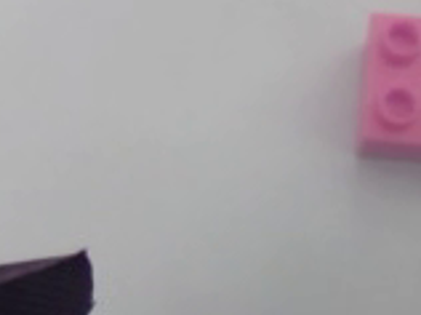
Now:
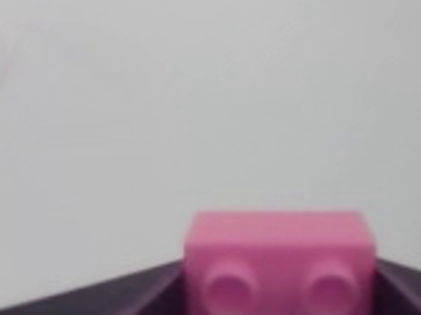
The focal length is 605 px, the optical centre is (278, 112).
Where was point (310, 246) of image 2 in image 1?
moved
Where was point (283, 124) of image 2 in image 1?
out of view
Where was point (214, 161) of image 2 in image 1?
out of view
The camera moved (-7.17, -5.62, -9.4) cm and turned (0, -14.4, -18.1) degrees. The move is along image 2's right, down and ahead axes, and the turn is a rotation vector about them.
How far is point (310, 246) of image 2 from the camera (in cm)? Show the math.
Match in image 1: it moved, so can't triangulate
Depth ≈ 9.2 cm
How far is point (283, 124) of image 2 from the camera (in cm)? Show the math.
Match in image 1: out of view, so can't triangulate
Depth ≈ 30.0 cm
